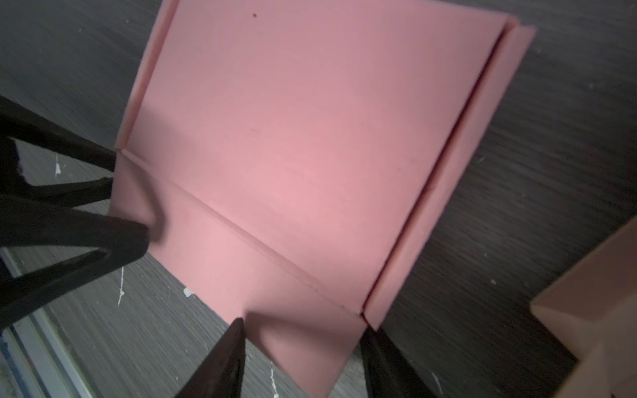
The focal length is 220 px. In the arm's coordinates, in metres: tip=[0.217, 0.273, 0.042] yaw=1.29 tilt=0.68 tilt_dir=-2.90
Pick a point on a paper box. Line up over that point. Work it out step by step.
Paper box: at (308, 115)
Spot straight below the gripper: (301, 328)
Gap right in the picture: about 0.008 m
Gap up in the picture: about 0.080 m
Picture right, in the arm's axes = (cos(yaw), sin(yaw)) = (cos(1.29), sin(1.29)) = (0.277, 0.961)
Picture up, in the arm's axes = (-sin(yaw), cos(yaw)) = (-0.961, 0.277)
Move = gap right * picture right + gap up * picture up = 0.008 * (0.277, 0.961) + 0.080 * (-0.961, 0.277) = (-0.075, 0.030) m
Target = tip + move = (0.217, 0.273) + (-0.075, 0.030) = (0.142, 0.303) m
Distance to move = sqrt((-0.075)^2 + 0.030^2) = 0.081 m
Already lined up (within 0.02 m)? 0.081 >= 0.02, so no
